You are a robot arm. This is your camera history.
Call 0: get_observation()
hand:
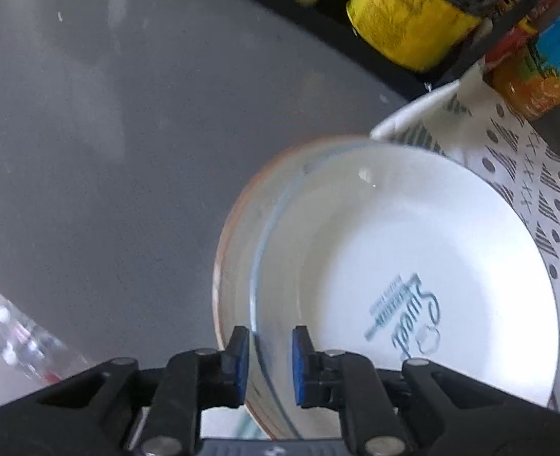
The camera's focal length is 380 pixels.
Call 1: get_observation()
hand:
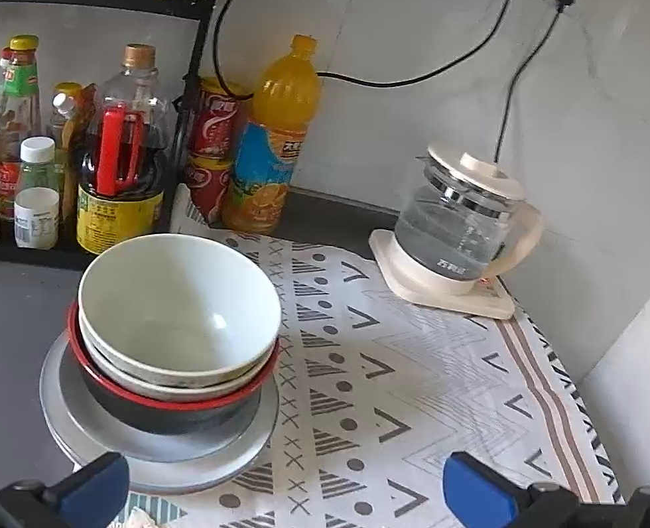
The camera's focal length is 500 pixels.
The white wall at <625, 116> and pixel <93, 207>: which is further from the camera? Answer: In terms of distance to the camera, between the white wall at <625, 116> and pixel <93, 207> the larger belongs to the white wall at <625, 116>.
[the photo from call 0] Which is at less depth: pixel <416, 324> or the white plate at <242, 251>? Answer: Of pixel <416, 324> and the white plate at <242, 251>, the camera is closer to the white plate at <242, 251>.
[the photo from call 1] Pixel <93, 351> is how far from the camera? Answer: The distance between the lens and pixel <93, 351> is 12.1 inches.
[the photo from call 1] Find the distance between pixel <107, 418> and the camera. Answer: The picture puts pixel <107, 418> at a depth of 13.2 inches.
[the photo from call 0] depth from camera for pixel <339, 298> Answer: Measured from the camera, pixel <339, 298> is 7.8 inches away.
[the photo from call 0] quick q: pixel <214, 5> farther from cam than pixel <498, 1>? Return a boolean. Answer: true
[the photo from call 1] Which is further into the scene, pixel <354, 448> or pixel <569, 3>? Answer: Comparing how far pixel <354, 448> and pixel <569, 3> are from the camera, the farther is pixel <569, 3>.
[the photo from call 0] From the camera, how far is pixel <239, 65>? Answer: Pixel <239, 65> sits 10.5 inches from the camera.
